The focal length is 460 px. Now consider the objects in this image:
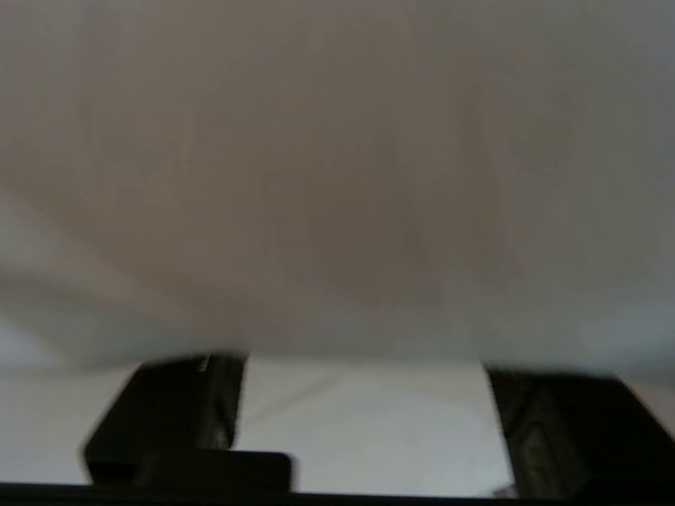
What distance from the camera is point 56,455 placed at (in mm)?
158

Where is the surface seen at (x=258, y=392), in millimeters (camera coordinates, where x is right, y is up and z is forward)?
(-32, -56, 181)

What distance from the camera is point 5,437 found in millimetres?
154

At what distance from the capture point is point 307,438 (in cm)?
18.5

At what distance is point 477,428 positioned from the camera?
0.216 m

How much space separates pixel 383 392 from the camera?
0.197 m

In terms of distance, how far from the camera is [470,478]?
0.221 m

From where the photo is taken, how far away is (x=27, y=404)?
0.519ft

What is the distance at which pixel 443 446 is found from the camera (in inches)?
8.23

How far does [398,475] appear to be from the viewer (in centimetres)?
20.1
